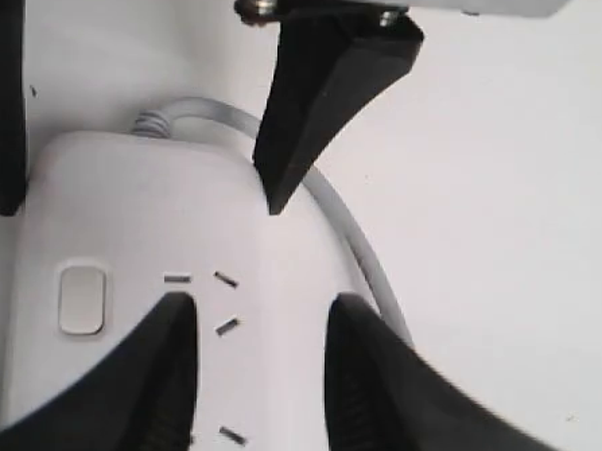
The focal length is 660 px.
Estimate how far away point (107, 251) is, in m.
0.18
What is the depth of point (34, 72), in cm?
22.7
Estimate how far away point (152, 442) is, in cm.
7.6
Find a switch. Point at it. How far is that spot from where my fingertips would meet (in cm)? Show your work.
Where the fingertips would meet: at (263, 374), depth ≈ 12.0 cm
Switch: at (81, 300), depth ≈ 17.2 cm
Forward = object depth - fingertip depth = 17.2 - 12.0 = 5.2 cm
Right of the fingertips ≈ -4.6 cm
Down from the fingertips ≈ -0.5 cm
Distance = √(forward² + right² + down²) = √(5.2² + (-4.6)² + (-0.5)²) = 7.0 cm
